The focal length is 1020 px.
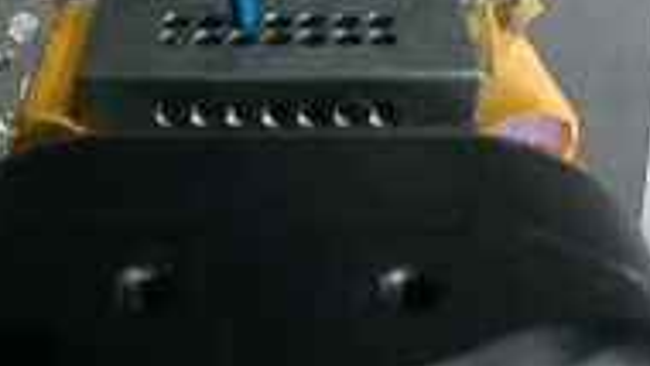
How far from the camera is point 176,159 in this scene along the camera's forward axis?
88 mm

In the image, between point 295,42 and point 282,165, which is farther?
point 295,42

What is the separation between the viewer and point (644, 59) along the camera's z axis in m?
0.327

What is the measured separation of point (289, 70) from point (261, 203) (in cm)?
3.9

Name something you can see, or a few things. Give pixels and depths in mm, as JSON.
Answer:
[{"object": "connector", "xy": [275, 39], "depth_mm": 127}]

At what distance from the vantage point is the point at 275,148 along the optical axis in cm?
9.0

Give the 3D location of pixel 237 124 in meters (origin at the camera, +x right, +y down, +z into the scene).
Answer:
(-0.011, -0.007, 0.123)

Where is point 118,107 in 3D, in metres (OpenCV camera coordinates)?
(-0.025, -0.009, 0.120)

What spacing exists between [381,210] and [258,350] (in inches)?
0.71

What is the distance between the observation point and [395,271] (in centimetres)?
7.8

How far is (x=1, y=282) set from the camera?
76mm

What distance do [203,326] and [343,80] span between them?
0.175 ft

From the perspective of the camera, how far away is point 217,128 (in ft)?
0.404

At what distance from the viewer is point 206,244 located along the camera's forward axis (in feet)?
0.261

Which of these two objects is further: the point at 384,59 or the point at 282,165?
the point at 384,59

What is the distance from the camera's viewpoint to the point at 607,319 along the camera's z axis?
3.03 inches
